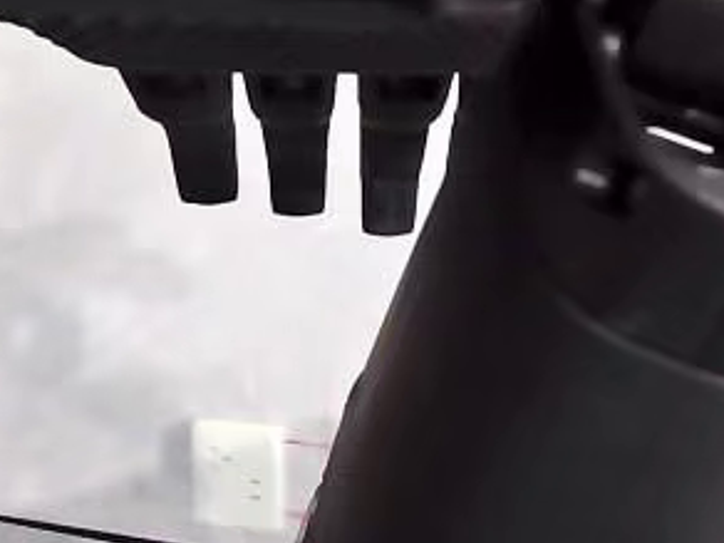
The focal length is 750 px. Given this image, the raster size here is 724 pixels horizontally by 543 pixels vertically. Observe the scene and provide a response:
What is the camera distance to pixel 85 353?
690mm

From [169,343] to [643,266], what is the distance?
624 mm

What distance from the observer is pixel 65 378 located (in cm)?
70.3

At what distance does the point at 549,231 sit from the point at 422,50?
2.4cm

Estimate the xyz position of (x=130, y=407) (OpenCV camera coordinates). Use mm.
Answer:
(-202, 121, 672)

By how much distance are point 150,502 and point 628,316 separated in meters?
0.680

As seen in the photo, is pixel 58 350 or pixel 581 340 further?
pixel 58 350

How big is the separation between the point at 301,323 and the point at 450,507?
523 millimetres

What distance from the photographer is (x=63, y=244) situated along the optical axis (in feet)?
2.267

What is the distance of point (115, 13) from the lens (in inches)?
2.56

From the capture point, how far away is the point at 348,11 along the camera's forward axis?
62 millimetres

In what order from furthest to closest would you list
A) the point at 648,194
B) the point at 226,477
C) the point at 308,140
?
1. the point at 226,477
2. the point at 308,140
3. the point at 648,194

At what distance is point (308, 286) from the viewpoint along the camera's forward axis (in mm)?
578

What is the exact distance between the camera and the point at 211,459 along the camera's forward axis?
636 mm

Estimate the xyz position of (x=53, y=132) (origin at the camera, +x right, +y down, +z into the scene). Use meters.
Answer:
(-0.279, -0.125, 0.686)

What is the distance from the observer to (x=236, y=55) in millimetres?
80

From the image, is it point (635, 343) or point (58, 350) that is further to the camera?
point (58, 350)

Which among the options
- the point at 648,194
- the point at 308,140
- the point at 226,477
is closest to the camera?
the point at 648,194

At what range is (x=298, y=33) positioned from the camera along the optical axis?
7.2 cm

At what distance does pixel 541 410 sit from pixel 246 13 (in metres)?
0.041

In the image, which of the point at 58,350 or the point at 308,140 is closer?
the point at 308,140

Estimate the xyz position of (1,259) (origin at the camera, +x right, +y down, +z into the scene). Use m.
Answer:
(-0.344, -0.011, 0.729)
